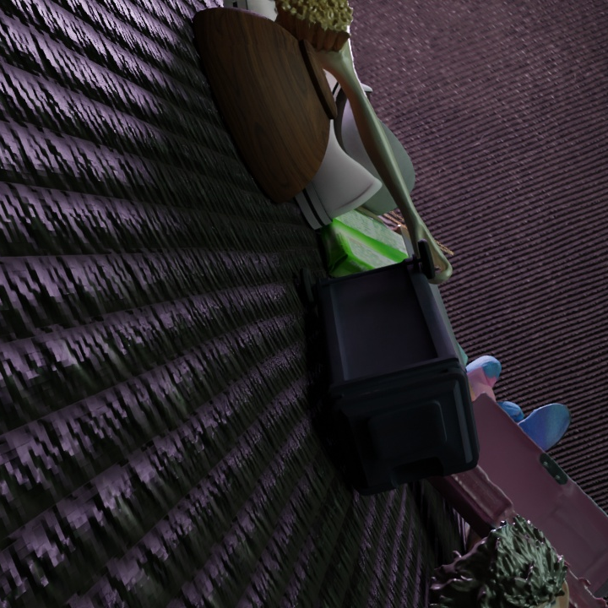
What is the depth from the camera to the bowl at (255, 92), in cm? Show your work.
Edge pixels: (207, 8), (291, 200)
True size across the line of sight: about 15.5 cm
Size in the image = sqrt((291 - 207)^2 + (200 - 8)^2) = 210 px
Focal length: about 770 px
Distance = focal length * true size / size in the image = 770 * 15.5 / 210 = 56.8 cm
